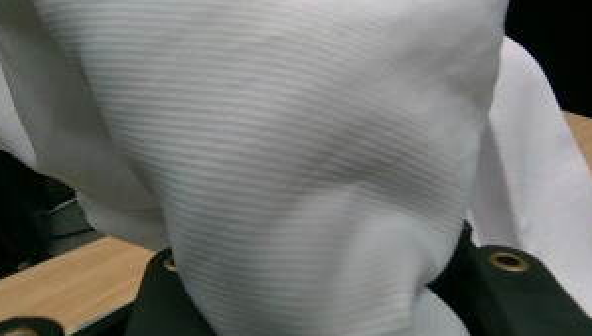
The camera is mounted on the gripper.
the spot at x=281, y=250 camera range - 0.06m
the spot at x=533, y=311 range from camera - 0.07m
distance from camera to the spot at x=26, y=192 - 1.48m
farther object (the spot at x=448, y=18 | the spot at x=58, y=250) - The spot at x=58, y=250
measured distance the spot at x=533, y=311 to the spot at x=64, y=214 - 1.96m
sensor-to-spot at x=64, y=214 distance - 1.74m
